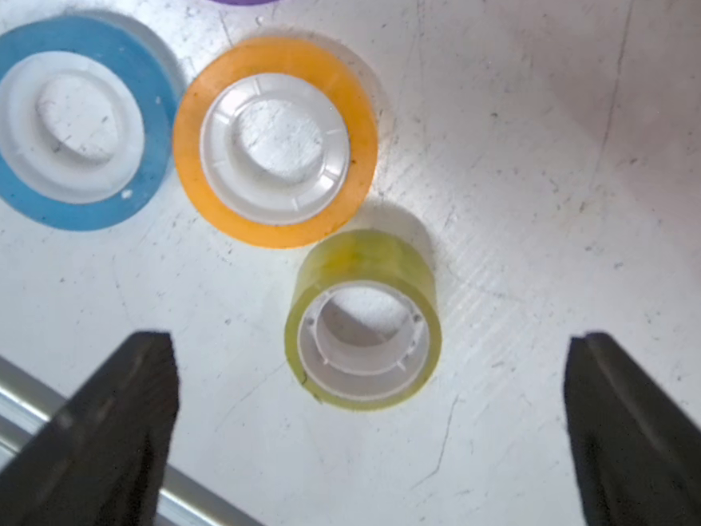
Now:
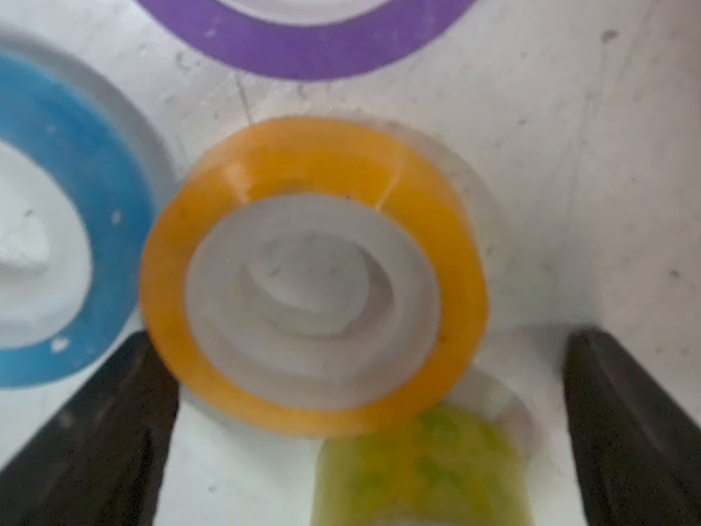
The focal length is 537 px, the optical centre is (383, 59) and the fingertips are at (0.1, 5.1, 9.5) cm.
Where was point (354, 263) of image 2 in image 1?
[299, 129]
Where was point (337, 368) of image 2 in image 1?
[296, 201]
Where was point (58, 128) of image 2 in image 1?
[125, 48]
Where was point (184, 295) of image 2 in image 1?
[200, 150]
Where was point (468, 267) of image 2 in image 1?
[364, 118]
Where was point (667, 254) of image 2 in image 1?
[487, 102]
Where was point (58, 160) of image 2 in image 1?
[125, 69]
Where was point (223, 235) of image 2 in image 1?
[220, 107]
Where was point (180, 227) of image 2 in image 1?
[194, 104]
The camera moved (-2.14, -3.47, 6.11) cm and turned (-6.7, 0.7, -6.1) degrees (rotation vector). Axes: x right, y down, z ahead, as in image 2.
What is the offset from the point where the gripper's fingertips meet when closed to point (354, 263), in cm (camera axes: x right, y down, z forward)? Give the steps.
Match in image 1: (299, 129)
Lens distortion: small
With the camera's turn undone = (299, 129) rotated by (6.7, -0.7, 6.1) degrees = (289, 56)
Parallax in y = 56 - 263 = -207 px
Pixels from centre = 56 - 59 = -3 px
Depth = (focal length · move down - pixels from centre · move ahead) / parallax = (537 · (-3.47) - (-3) · 6.11) / (-207) = (-1863.39 - (-18.33)) / (-207) = -1845.06 / (-207) = 8.9 cm
Right of the camera ≈ -0.5 cm
Down from the camera ≈ 3.1 cm
Offset = (right, down, depth) - fingertips = (-0.5, 3.1, 8.9) - (0.1, 5.1, 9.5) = (-0.6, -2.0, -0.6) cm
Between the fingers? no
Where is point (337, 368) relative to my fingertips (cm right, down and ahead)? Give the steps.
Match in image 1: (296, 201)
Lens distortion: small
With the camera's turn undone = (296, 201) rotated by (6.7, -0.7, 6.1) degrees = (280, 126)
Parallax in y = 126 - 368 = -242 px
Pixels from centre = 126 - 59 = 67 px
Depth = (focal length · move down - pixels from centre · move ahead) / parallax = (537 · (-3.47) - 67 · 6.11) / (-242) = (-1863.39 - 409.37) / (-242) = -2272.76 / (-242) = 9.4 cm
Right of the camera ≈ -0.8 cm
Down from the camera ≈ 5.0 cm
Offset = (right, down, depth) - fingertips = (-0.8, 5.0, 9.4) - (0.1, 5.1, 9.5) = (-0.9, -0.1, -0.1) cm
Between the fingers? yes
